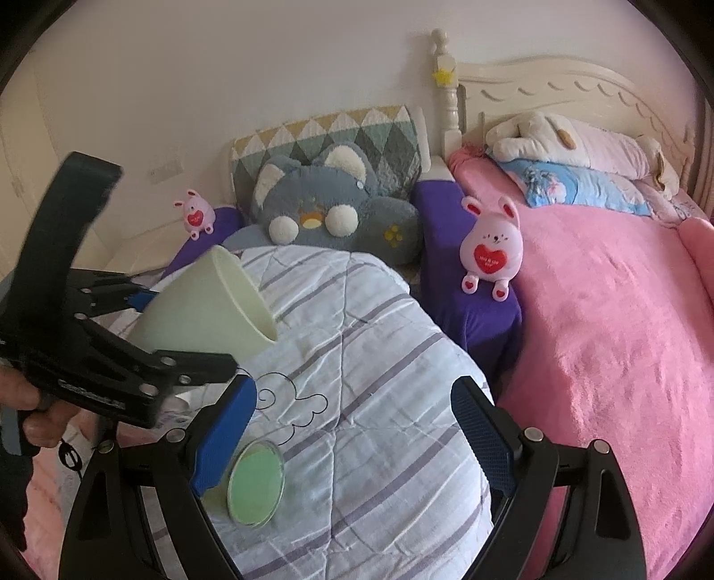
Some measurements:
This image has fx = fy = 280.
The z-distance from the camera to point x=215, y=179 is 107.0 cm.
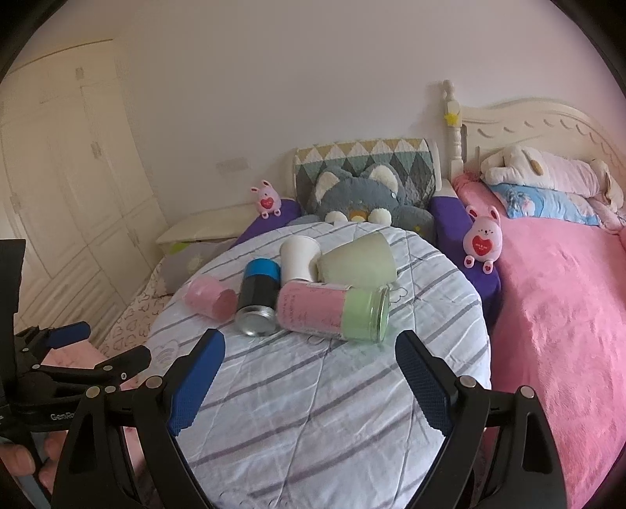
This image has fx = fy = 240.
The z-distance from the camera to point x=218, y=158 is 140.2 cm.
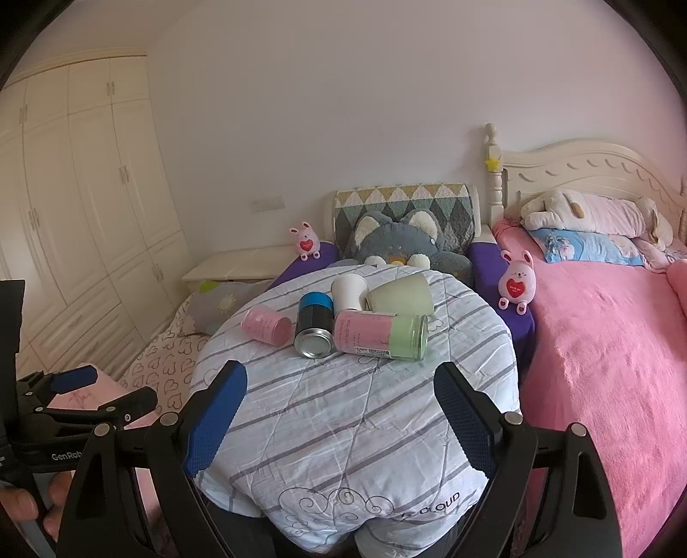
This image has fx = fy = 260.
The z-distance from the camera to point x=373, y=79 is 98.9 cm.
